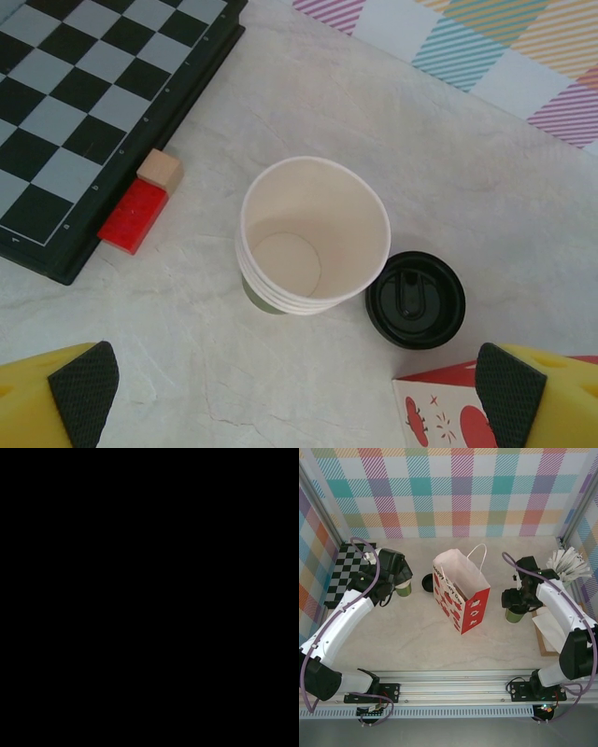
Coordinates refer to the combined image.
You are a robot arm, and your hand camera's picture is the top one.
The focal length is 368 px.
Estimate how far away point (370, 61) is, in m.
0.479
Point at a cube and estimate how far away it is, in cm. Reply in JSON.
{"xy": [159, 170], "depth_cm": 33.7}
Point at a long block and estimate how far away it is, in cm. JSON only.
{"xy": [133, 217], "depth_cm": 32.7}
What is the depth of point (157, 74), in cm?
36.0
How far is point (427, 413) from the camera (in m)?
0.287
